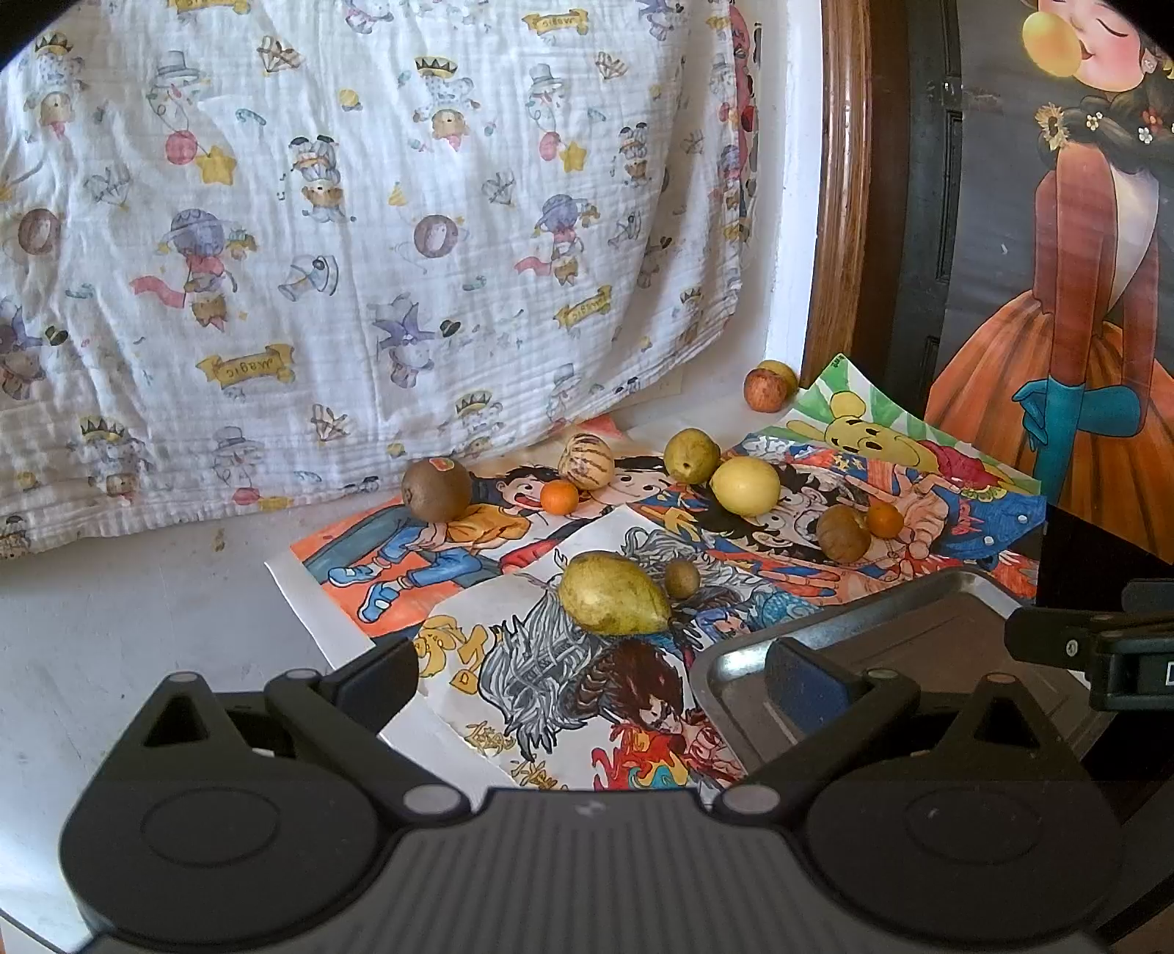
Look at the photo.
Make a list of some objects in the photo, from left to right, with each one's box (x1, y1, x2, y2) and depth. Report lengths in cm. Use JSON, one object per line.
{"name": "colorful anime poster", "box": [294, 429, 1046, 799], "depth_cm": 29.2}
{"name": "brown kiwi", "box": [401, 457, 472, 522], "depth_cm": 43.8}
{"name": "small orange fruit", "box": [539, 479, 580, 516], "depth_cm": 47.5}
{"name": "striped pepino melon", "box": [558, 433, 615, 491], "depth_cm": 49.8}
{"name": "green pear", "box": [558, 551, 670, 636], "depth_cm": 32.7}
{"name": "small brown fruit", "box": [663, 558, 701, 600], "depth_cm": 38.0}
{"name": "green pear", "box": [663, 428, 721, 484], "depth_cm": 51.2}
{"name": "metal tray", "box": [690, 569, 1112, 772], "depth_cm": 34.6}
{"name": "yellow round fruit", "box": [710, 456, 781, 517], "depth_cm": 47.3}
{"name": "red apple", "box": [743, 368, 789, 413], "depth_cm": 72.2}
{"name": "small brown fruit", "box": [816, 504, 872, 564], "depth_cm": 41.5}
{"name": "small orange fruit", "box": [867, 501, 904, 539], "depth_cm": 45.6}

